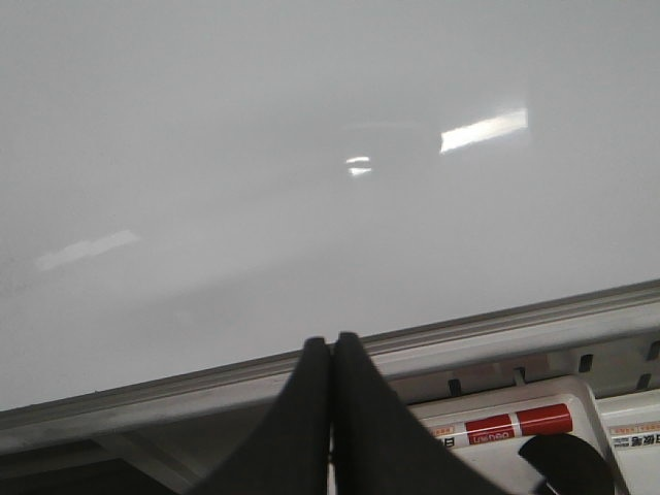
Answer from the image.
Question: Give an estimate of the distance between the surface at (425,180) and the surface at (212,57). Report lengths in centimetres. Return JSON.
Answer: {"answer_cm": 9.6}

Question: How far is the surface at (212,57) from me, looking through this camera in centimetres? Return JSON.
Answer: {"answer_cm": 19.9}

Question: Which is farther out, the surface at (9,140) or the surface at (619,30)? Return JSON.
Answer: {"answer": "surface at (9,140)"}

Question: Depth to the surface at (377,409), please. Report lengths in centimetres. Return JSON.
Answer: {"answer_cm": 8.2}

